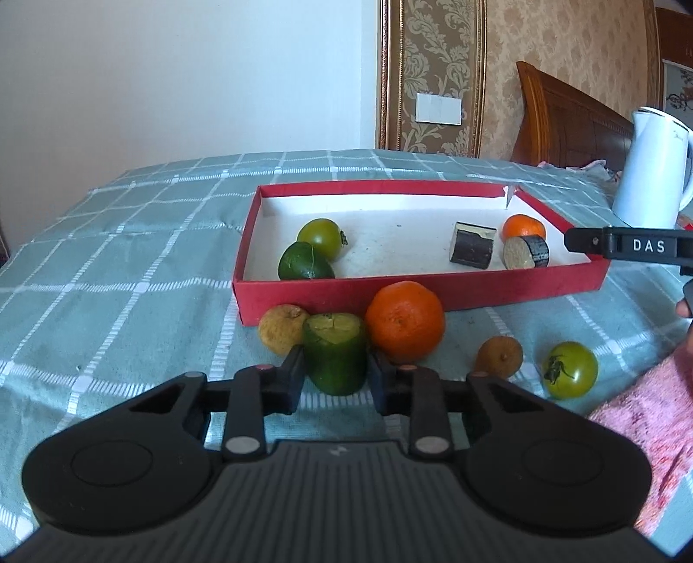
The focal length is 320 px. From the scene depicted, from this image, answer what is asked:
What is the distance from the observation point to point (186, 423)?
0.221 feet

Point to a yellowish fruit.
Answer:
(283, 328)

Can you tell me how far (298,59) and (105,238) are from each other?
71.1cm

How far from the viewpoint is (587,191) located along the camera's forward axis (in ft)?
1.806

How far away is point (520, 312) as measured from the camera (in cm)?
20.8

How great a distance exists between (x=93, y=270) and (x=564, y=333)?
404mm

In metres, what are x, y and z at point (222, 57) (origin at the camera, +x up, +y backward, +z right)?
(0.564, -0.663, -0.300)

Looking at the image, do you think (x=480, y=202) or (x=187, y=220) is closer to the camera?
(x=187, y=220)

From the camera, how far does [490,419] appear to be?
0.066m

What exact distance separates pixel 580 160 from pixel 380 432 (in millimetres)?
1582

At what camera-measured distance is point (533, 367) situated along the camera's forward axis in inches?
6.44

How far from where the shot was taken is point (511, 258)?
0.806 feet

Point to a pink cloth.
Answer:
(640, 428)

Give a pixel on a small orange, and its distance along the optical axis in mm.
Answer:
[523,227], 266 mm

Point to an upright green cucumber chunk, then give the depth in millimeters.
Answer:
(334, 352), 139 millimeters

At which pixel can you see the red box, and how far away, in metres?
(415, 276), 0.183 metres

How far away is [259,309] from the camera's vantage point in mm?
185

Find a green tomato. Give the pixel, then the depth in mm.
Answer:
[570, 368], 130 mm

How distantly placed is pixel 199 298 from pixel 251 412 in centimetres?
16.6

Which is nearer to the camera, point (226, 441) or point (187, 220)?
point (226, 441)

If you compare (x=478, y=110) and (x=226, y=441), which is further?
(x=478, y=110)

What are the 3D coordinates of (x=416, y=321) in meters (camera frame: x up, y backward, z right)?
(-0.024, -0.156, 0.039)

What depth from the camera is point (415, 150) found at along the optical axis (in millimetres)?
903
